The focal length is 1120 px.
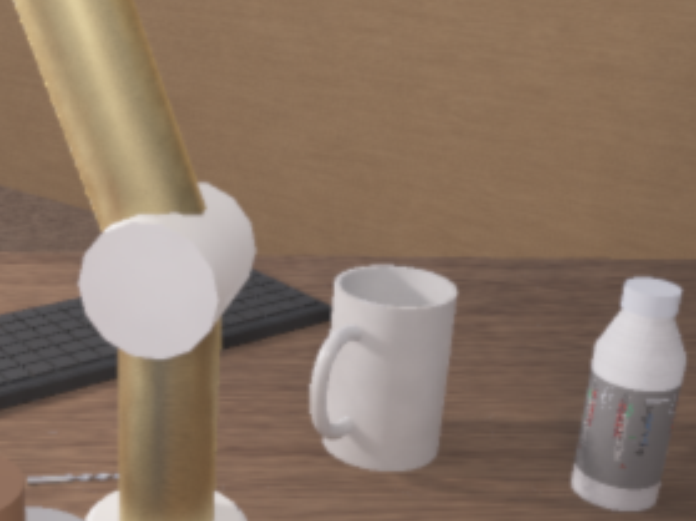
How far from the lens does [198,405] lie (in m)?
0.53

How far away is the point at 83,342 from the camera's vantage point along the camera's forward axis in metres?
0.82

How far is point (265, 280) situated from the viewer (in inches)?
38.16

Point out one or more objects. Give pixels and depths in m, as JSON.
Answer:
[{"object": "mug", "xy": [385, 367], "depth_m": 0.686}, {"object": "bottle", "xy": [632, 400], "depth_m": 0.668}]

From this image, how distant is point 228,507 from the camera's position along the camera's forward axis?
58.8 cm

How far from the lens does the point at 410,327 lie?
2.226ft

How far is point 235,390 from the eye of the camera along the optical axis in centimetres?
80.0

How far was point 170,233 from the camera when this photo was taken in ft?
1.58
